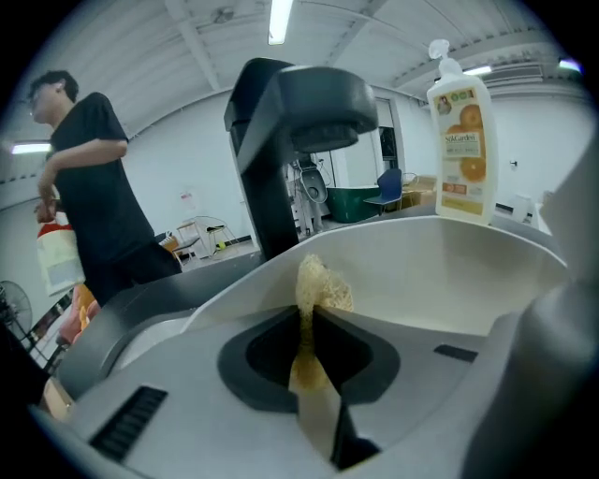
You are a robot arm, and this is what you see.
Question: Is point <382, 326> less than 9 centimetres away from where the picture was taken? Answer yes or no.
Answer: Yes.

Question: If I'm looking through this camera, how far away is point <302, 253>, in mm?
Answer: 129 millimetres.

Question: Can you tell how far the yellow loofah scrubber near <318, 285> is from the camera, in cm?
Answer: 11.1 centimetres.

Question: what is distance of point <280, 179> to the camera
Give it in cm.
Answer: 13.2 centimetres.

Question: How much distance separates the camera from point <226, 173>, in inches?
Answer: 90.9 inches.

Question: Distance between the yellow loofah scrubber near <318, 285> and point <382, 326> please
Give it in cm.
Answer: 5.9 centimetres.

